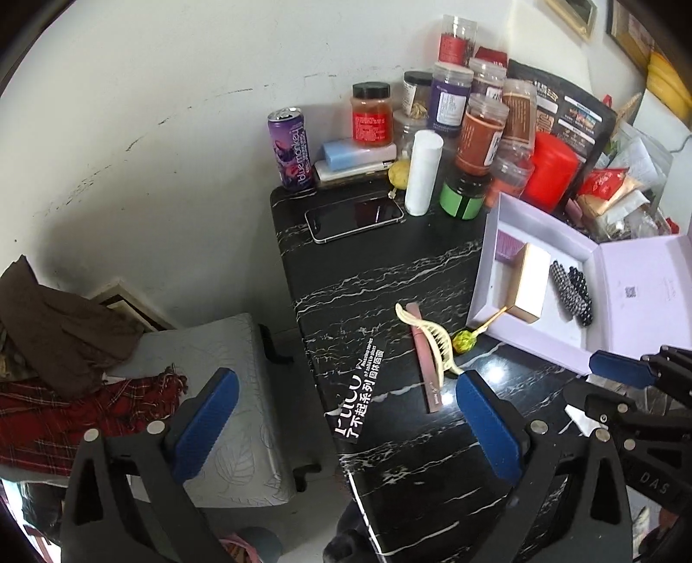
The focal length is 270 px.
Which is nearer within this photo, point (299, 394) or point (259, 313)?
point (259, 313)

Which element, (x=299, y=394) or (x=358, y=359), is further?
(x=299, y=394)

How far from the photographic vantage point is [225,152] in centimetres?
37.0

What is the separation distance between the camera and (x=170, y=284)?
57.4 cm

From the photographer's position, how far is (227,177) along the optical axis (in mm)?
412

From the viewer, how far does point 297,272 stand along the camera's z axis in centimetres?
35.8

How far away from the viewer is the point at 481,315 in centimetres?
27.7

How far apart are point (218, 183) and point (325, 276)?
277 mm

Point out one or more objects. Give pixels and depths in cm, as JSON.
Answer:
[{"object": "green lollipop", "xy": [465, 340], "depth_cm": 27.5}, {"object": "grey stool", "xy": [248, 426], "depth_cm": 50.9}, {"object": "pink stick", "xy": [426, 368], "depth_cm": 27.4}, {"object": "black printed box", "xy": [359, 394], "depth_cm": 25.8}, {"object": "gold case", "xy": [530, 281], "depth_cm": 28.3}, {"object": "open lilac box", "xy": [493, 225], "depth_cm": 33.4}]

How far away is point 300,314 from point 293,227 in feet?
0.49

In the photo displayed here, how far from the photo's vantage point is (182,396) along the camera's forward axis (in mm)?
531

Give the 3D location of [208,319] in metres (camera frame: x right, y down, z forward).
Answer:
(-0.430, 0.084, 0.756)

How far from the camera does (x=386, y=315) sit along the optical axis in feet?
1.05

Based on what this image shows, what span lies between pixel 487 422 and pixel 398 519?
231mm

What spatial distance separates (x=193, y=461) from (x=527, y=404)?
34.3cm

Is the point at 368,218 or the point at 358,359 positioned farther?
the point at 368,218

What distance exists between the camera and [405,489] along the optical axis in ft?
0.72

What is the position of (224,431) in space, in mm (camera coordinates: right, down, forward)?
(-273, 313, 496)
